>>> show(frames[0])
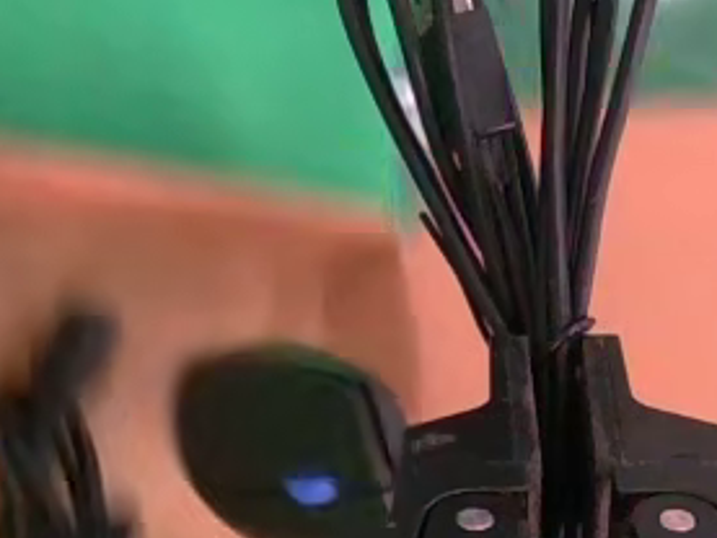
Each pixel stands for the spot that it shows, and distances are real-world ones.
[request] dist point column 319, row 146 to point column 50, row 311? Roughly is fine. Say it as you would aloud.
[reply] five inches
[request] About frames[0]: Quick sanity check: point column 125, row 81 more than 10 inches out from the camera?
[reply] yes
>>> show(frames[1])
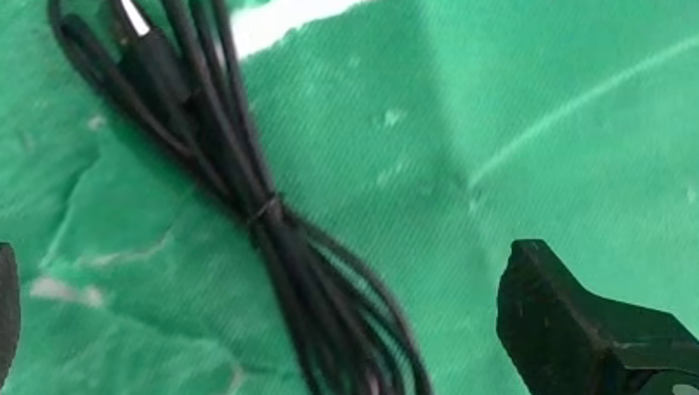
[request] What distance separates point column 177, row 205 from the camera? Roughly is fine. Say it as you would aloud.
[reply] seven inches
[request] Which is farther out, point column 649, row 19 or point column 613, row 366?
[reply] point column 649, row 19
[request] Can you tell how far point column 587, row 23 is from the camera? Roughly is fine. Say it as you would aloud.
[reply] eight inches
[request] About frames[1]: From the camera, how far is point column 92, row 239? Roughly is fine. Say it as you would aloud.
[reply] seven inches
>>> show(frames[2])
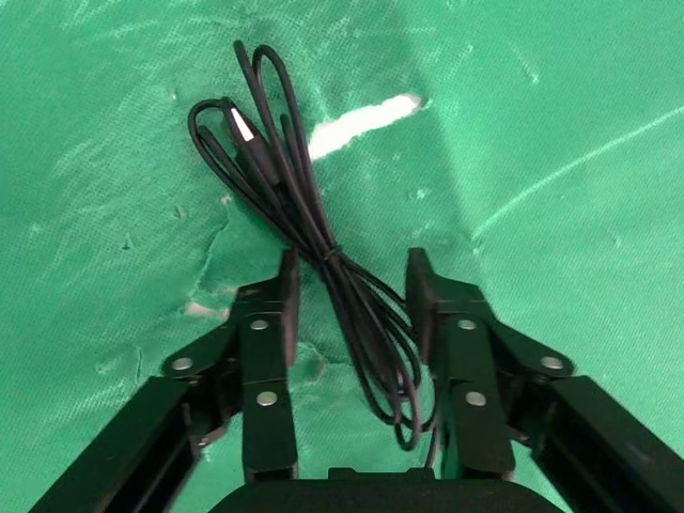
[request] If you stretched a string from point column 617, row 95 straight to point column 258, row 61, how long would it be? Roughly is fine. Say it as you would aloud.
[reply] six inches
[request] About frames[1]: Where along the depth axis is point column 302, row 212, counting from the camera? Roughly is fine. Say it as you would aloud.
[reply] seven inches
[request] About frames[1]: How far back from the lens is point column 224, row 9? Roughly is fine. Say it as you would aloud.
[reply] seven inches
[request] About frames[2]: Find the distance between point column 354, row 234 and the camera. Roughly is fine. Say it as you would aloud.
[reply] seven inches
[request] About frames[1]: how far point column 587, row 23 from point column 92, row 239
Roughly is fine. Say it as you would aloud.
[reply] five inches
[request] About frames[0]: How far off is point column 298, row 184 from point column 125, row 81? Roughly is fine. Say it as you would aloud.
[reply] three inches
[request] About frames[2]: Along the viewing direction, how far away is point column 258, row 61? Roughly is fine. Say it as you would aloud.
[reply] six inches
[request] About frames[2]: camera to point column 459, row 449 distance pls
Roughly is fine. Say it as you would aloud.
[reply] three inches
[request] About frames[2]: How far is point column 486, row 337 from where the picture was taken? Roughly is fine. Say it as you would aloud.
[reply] five inches
